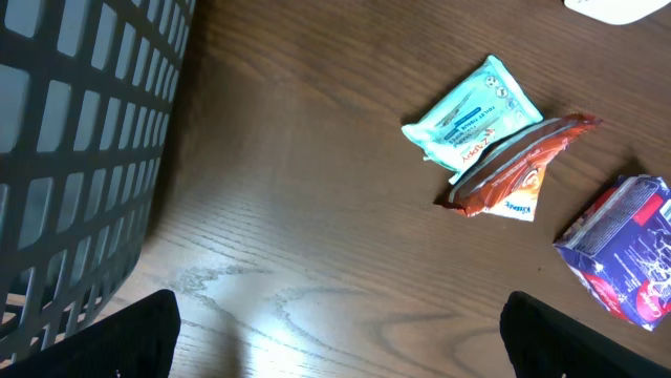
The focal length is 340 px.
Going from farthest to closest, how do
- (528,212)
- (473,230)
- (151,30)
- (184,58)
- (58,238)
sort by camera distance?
(473,230), (528,212), (184,58), (151,30), (58,238)

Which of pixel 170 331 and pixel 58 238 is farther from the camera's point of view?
pixel 58 238

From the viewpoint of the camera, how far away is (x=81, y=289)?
7.54 inches

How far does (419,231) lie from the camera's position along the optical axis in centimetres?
37.6

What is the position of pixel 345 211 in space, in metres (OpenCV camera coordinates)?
(0.008, 0.023, 0.360)

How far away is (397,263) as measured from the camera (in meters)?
0.38

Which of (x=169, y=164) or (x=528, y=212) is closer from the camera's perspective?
(x=169, y=164)

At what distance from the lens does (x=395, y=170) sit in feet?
1.19

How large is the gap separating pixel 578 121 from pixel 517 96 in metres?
0.06

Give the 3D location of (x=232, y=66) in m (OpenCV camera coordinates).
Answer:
(-0.101, -0.118, 0.324)

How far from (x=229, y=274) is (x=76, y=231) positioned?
19.2cm

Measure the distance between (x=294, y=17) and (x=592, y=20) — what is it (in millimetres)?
334

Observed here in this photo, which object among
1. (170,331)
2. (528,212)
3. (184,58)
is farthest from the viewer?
(528,212)

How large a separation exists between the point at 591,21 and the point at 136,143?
0.47m

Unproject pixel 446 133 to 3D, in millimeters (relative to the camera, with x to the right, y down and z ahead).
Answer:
(106, -55, 335)

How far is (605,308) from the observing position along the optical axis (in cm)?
42.8

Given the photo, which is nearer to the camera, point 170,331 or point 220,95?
point 170,331

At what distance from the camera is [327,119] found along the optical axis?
34.5cm

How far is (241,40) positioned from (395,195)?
218mm

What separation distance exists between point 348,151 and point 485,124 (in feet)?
0.46

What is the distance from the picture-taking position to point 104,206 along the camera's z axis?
196 millimetres

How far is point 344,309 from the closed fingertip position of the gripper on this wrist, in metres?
0.29

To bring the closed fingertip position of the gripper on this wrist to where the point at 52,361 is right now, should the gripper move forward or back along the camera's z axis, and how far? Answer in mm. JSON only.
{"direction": "back", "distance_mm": 35}

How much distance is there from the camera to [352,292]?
0.37 metres

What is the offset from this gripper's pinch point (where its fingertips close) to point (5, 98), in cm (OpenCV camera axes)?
(-10.1, -6.2, 0.9)

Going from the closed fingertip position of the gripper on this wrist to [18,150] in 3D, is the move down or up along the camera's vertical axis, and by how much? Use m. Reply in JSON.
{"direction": "up", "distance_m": 0.047}

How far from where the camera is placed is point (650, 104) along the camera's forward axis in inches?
15.88
